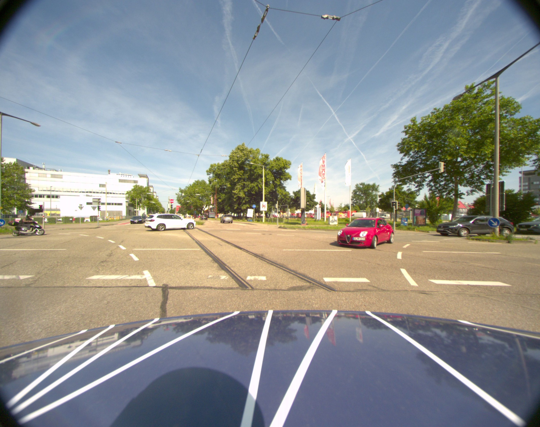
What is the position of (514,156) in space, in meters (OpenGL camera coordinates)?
(19.79, 4.80, -15.41)

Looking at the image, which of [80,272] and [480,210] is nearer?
[80,272]

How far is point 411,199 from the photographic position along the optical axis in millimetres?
32291

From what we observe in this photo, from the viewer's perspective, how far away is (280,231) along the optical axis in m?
19.3

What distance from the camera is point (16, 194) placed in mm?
40831

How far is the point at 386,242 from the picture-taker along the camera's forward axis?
979cm

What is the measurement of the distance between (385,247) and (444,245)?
3920mm

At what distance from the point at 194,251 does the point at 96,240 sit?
8.72 metres

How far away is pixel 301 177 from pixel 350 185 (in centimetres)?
921

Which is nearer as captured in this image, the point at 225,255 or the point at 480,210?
the point at 225,255

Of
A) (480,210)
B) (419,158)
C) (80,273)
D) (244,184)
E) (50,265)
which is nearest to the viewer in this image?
(80,273)

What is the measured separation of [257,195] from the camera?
57.7 meters

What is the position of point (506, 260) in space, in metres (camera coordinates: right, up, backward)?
(8.73, -1.66, -7.04)

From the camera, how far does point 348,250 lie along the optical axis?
8.79m

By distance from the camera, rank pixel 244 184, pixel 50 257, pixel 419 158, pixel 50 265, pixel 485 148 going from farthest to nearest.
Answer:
pixel 244 184
pixel 419 158
pixel 485 148
pixel 50 257
pixel 50 265

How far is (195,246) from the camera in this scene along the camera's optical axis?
10027 millimetres

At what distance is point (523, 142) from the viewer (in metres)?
15.1

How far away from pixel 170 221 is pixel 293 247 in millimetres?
13996

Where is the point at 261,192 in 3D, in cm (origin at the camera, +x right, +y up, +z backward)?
(-260, 673, -5467)

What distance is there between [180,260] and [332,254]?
600 cm

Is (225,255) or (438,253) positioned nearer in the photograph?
(225,255)

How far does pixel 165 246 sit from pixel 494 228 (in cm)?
1903

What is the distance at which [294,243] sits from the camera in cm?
1111
